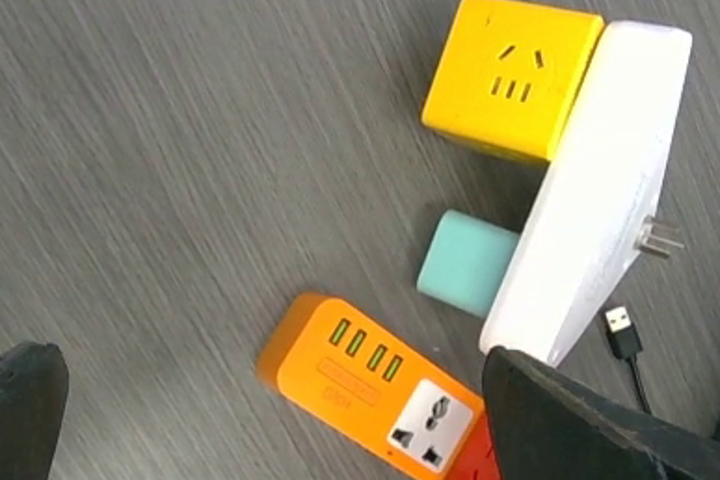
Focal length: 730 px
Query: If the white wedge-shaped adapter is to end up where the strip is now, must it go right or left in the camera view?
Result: Left
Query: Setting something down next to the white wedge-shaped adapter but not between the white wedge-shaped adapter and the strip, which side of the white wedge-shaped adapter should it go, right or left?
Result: Right
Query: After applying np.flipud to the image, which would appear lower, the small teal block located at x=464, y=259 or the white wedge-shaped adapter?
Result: The white wedge-shaped adapter
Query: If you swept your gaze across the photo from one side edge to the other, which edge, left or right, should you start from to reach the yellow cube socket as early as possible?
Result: Right
